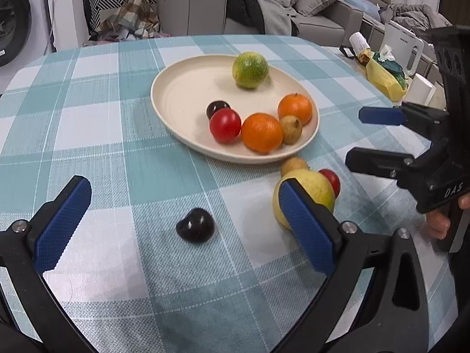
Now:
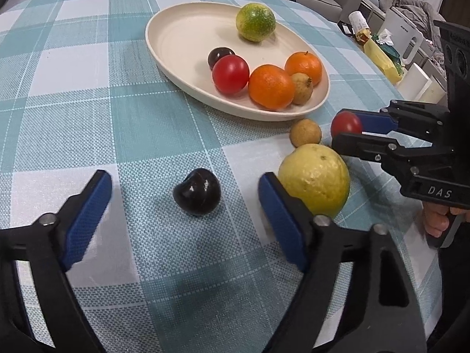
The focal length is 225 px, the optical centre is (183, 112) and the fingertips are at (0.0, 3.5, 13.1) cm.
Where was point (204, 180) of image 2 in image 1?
[200, 217]
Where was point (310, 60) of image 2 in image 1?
[299, 101]
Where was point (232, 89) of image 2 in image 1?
[227, 138]
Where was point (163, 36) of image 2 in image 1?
[167, 93]
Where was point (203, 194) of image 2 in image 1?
[198, 227]
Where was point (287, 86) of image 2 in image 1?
[274, 131]
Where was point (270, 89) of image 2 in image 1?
[259, 136]
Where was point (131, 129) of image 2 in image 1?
[142, 178]
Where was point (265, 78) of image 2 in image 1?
[253, 126]
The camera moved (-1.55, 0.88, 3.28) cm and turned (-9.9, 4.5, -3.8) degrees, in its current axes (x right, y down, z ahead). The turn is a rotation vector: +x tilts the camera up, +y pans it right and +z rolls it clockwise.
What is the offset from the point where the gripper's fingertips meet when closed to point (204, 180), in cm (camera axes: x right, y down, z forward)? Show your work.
Same point in image 1: (200, 217)
Lens distortion: small
Corrected for the turn = (200, 217) rotated by (9.9, -4.5, 3.8) degrees = (176, 173)
Disparity in x = 176 − 204 = -28 px
Pixels from centre = 176 − 183 = -7 px
Depth = (focal length × move right − pixels from centre × move ahead) ÷ disparity = (225 × (-1.55) − (-7) × 3.28) ÷ (-28) = (-348.75 − (-22.96)) ÷ (-28) = -325.79 ÷ (-28) = 11.6 cm
Right of the camera = (x − centre x) × depth ÷ focal length = (204 − 183) × 11.6 ÷ 225 = 1.1 cm
Down from the camera = (y − centre y) × depth ÷ focal length = (180 − 112) × 11.6 ÷ 225 = 3.5 cm
Offset = (right, down, depth) − fingertips = (1.1, 3.5, 11.6) − (0.0, 3.5, 13.1) = (1.1, 0.0, -1.5) cm
Between the fingers? yes
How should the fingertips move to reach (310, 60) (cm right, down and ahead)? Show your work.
Same point in image 1: (299, 101)
Lens distortion: too large to triangulate
Estimated depth ≈ 19.4 cm
Right of the camera ≈ 12.6 cm
Down from the camera ≈ -5.2 cm
Offset = (right, down, depth) − fingertips = (12.6, -5.2, 19.4) − (0.0, 3.5, 13.1) = (12.6, -8.7, 6.3) cm
Between the fingers? no
